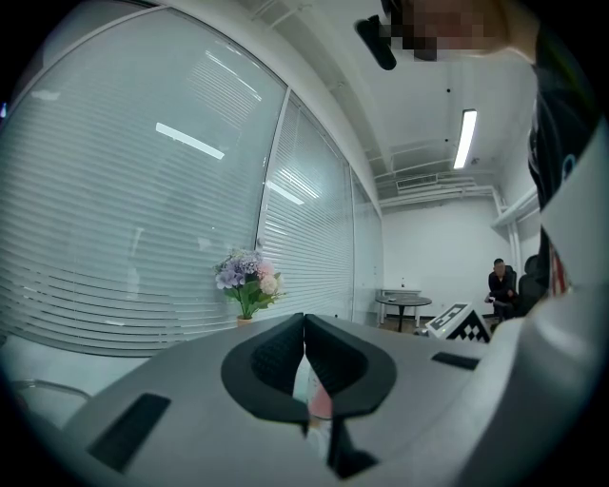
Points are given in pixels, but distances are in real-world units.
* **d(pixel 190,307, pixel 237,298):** 0.163 m
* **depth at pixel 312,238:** 0.851 m
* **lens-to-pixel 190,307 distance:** 0.339 m
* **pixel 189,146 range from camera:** 0.341 m
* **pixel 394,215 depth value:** 3.067 m
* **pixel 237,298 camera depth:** 0.350 m
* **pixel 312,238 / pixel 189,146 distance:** 0.720 m
